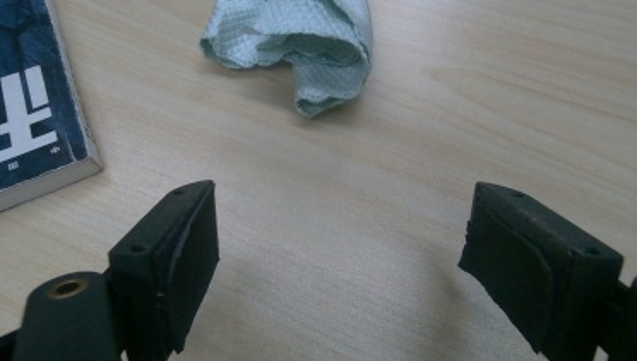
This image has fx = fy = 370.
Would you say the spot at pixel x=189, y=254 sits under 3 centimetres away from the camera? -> No
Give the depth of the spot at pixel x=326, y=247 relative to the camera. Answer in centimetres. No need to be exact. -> 12 centimetres
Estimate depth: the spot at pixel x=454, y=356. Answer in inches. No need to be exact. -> 4 inches
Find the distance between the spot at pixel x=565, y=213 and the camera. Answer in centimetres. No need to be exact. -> 13 centimetres
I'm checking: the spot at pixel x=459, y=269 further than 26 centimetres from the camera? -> No
